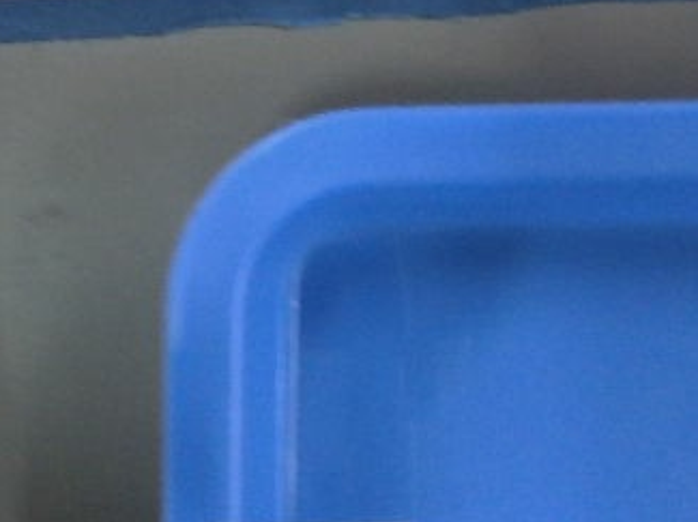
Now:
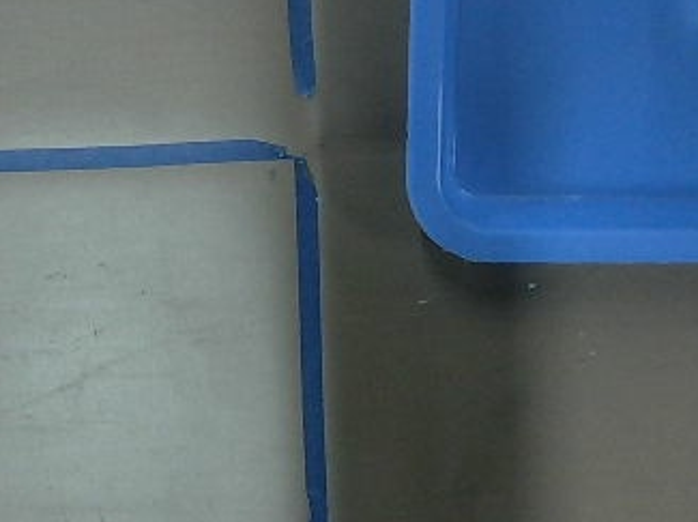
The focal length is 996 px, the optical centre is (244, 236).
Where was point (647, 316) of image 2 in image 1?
out of view
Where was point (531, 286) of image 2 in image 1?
out of view
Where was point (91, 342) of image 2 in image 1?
out of view
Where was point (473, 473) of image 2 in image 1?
out of view
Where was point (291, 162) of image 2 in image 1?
out of view
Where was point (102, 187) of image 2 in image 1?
out of view
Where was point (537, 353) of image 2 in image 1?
out of view
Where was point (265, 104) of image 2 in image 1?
out of view
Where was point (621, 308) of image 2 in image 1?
out of view
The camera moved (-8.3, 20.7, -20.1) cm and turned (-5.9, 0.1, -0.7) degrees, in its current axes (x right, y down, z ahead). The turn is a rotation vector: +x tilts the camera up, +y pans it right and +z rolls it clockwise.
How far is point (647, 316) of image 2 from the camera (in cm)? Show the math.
Match in image 1: out of view, so can't triangulate
Depth by eye ≈ 46.4 cm
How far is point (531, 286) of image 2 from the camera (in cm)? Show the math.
Match in image 1: out of view, so can't triangulate
Depth by eye ≈ 46.4 cm
